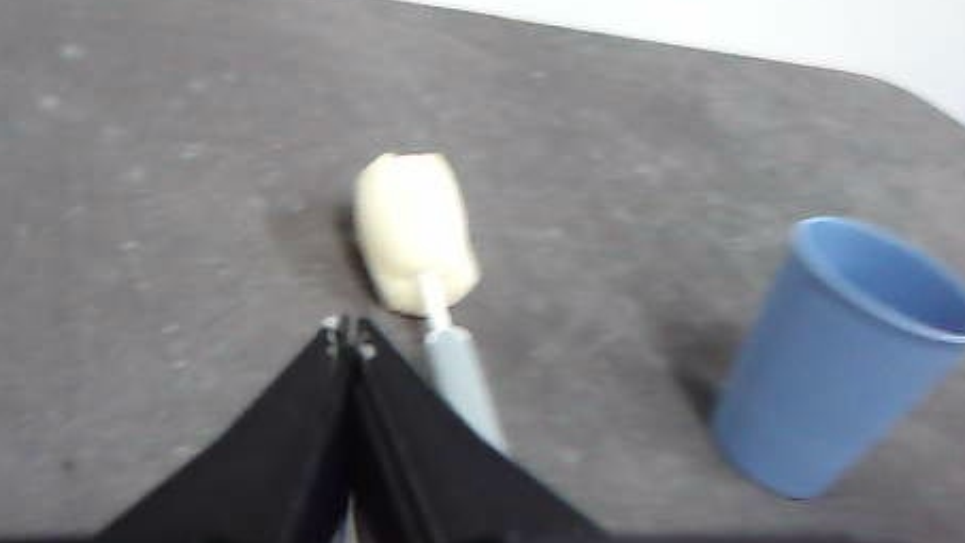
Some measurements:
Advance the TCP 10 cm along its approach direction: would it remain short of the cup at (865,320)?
yep
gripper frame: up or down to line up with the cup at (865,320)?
down
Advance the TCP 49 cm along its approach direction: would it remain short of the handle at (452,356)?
nope
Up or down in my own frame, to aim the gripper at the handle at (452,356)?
down
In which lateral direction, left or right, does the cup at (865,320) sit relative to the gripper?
right
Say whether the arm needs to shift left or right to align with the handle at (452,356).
right
